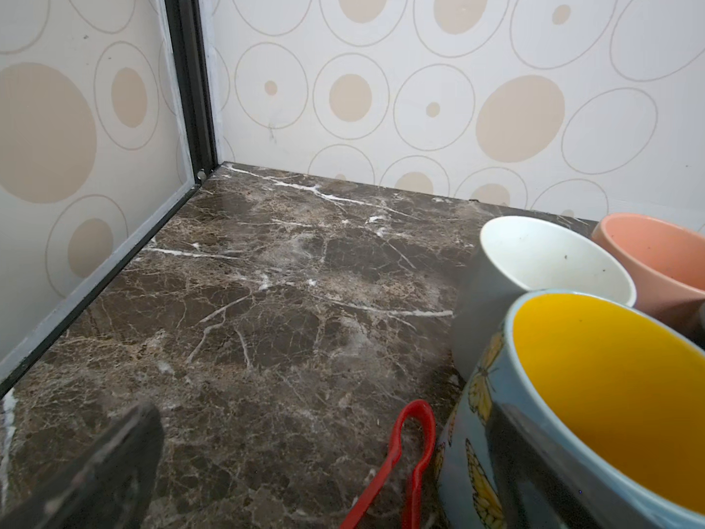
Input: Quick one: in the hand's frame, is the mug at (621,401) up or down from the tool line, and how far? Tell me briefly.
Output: It's 4.4 centimeters down in the gripper's frame.
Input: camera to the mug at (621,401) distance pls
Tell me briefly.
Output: About 15.1 centimeters from the camera.
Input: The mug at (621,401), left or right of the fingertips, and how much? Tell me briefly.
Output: Roughly 13.7 centimeters right.
